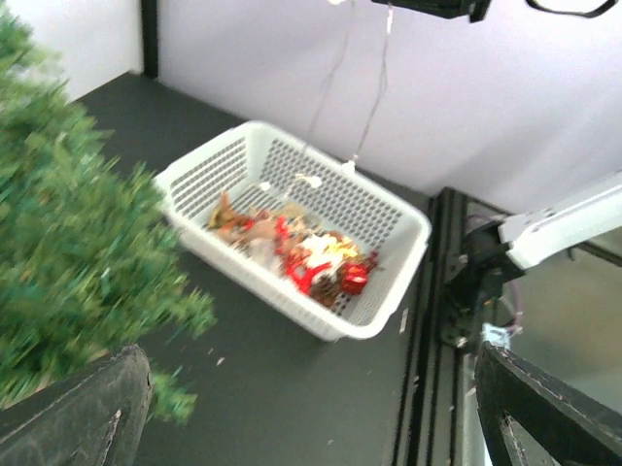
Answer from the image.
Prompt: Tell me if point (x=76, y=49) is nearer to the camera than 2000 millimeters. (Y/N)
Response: Y

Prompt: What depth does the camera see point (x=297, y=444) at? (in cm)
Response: It's 43.4 centimeters away.

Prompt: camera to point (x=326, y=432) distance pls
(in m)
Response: Depth: 0.450 meters.

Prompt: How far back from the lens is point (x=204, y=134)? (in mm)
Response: Roughly 756 millimeters.

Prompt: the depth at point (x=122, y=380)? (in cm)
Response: Maybe 8.4 centimeters.

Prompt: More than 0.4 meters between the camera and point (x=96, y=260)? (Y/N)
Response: N

